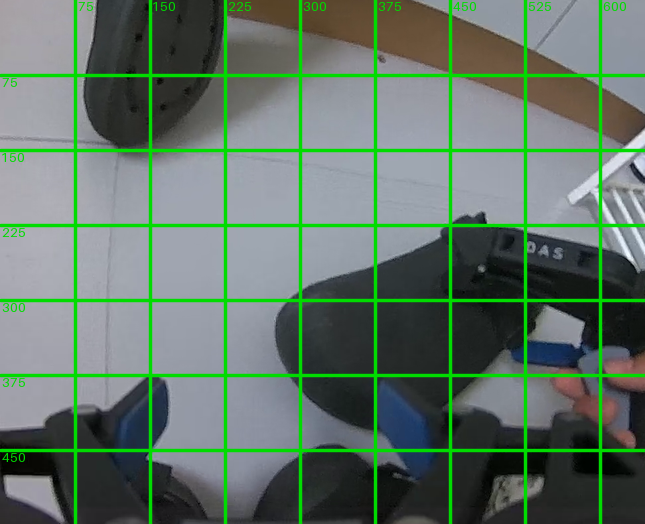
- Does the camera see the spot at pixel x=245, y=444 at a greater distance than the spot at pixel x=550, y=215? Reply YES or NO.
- NO
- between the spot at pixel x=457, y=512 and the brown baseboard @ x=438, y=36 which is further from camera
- The brown baseboard @ x=438, y=36
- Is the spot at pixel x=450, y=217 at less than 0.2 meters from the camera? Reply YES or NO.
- NO
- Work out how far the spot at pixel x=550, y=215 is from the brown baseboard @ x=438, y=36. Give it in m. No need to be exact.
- 0.27 meters
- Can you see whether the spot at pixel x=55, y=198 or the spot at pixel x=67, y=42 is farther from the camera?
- The spot at pixel x=67, y=42
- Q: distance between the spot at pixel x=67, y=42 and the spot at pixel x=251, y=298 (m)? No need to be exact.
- 0.33 meters
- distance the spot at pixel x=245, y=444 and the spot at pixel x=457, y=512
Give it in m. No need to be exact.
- 0.27 meters
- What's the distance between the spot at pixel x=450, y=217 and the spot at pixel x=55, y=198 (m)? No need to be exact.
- 0.37 meters
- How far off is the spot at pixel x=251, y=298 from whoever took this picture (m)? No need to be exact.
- 0.36 meters
